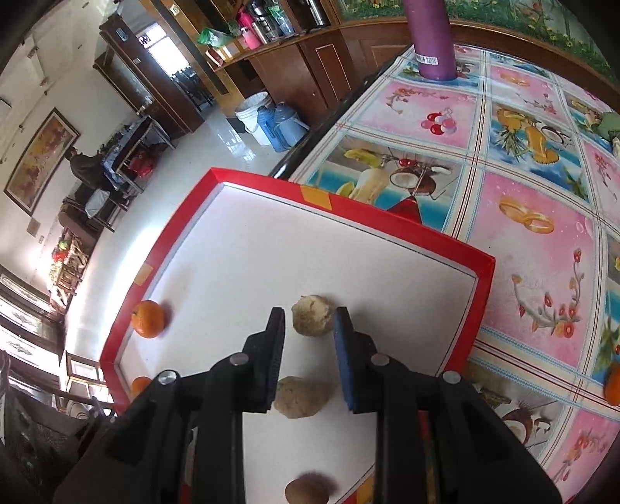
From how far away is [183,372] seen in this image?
0.518 ft

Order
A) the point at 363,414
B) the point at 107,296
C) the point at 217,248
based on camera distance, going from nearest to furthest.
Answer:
the point at 363,414 → the point at 217,248 → the point at 107,296

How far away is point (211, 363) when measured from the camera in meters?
0.154

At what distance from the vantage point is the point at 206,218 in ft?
0.746

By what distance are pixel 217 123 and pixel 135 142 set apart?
1.211m

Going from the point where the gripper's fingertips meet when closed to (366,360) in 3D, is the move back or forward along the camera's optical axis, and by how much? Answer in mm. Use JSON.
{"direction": "back", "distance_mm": 50}

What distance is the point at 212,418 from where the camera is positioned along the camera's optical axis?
0.167 ft

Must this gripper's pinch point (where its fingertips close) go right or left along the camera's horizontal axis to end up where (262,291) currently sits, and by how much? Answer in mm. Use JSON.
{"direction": "left", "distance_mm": 33}

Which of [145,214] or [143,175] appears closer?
[145,214]

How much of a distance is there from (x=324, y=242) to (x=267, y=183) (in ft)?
0.225

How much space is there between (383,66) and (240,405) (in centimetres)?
44.7

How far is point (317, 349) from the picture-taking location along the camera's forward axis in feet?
0.447

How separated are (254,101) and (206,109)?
2549 mm

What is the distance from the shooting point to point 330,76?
1.048 m

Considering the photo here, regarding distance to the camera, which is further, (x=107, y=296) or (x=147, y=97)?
(x=147, y=97)

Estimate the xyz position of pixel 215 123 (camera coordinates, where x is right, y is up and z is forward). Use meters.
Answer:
(-1.191, 1.704, 2.579)

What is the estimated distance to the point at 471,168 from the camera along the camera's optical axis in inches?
6.21

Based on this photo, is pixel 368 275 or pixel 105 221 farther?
pixel 105 221

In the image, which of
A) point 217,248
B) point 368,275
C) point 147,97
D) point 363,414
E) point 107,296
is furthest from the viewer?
point 147,97

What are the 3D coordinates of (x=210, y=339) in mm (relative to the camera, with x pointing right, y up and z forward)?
(-73, -63, 163)

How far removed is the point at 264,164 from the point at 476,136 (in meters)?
1.596

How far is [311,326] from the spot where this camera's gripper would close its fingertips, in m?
0.003

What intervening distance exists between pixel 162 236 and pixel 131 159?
3.910 metres

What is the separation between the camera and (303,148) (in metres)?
0.234

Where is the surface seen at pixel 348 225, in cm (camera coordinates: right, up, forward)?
(2.9, 2.2, 16.7)

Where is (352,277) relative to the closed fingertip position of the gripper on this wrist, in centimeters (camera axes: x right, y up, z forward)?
(2.7, 2.3, 2.1)

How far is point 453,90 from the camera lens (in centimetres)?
21.1
